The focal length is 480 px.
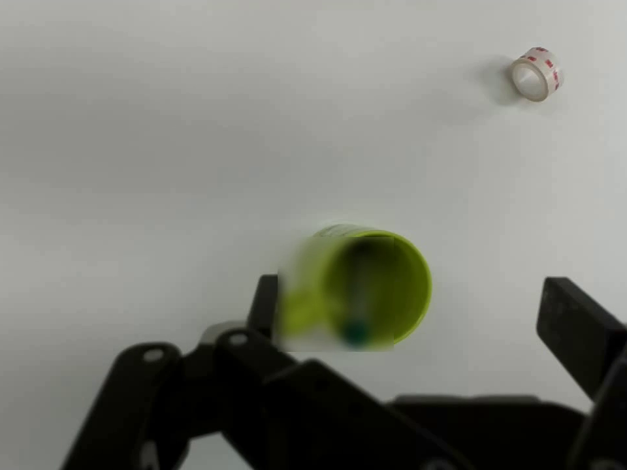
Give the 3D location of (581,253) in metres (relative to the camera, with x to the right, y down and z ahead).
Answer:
(0.267, 0.019, 0.471)

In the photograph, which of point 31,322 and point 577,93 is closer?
point 31,322

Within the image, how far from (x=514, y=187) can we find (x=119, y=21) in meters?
0.372

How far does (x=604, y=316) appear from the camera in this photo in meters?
0.127

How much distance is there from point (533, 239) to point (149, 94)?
372 mm

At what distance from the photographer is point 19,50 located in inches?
14.68

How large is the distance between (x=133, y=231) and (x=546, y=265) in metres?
0.384

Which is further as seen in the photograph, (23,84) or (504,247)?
(504,247)

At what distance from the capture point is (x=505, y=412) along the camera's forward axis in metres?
0.092

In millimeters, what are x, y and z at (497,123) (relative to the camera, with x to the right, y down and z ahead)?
(172, -105, 444)

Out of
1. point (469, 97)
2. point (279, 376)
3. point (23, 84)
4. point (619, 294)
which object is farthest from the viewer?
point (619, 294)

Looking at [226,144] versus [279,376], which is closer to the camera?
[279,376]

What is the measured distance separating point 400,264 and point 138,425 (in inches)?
12.36

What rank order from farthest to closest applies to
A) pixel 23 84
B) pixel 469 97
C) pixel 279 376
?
pixel 469 97 > pixel 23 84 > pixel 279 376

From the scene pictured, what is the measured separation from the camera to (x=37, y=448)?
39.8cm

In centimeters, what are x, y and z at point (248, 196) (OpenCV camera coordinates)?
(-5.5, -3.3, 41.1)

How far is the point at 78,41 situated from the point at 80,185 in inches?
4.40

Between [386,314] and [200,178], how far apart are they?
0.191 m

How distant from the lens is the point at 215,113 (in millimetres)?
401

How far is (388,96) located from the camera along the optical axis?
42.5cm

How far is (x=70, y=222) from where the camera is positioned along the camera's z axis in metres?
0.388

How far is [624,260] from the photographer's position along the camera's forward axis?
480mm

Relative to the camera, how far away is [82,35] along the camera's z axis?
1.245 feet
